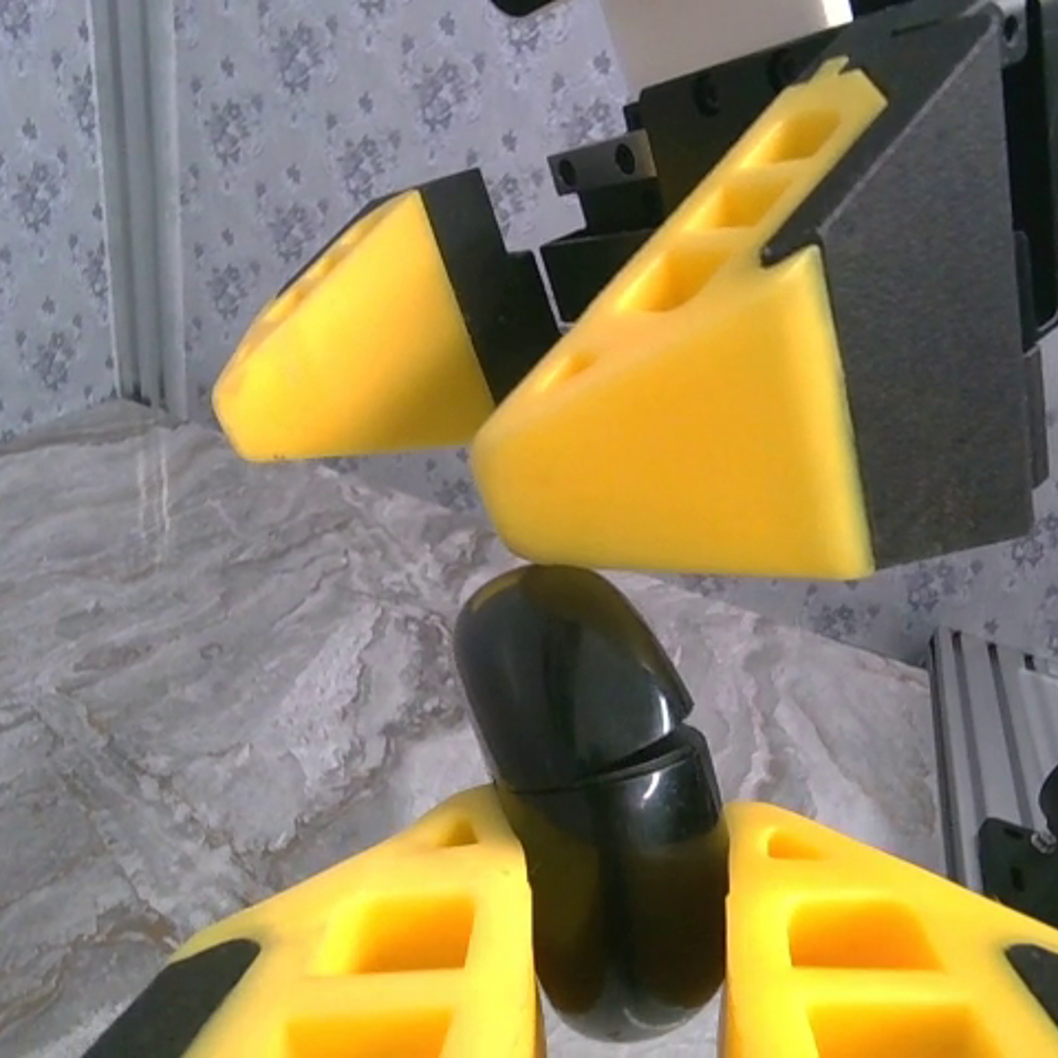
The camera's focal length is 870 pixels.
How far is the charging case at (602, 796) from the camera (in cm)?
7.9
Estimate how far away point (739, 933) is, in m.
0.065
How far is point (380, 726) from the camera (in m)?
0.485
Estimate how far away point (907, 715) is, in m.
0.597
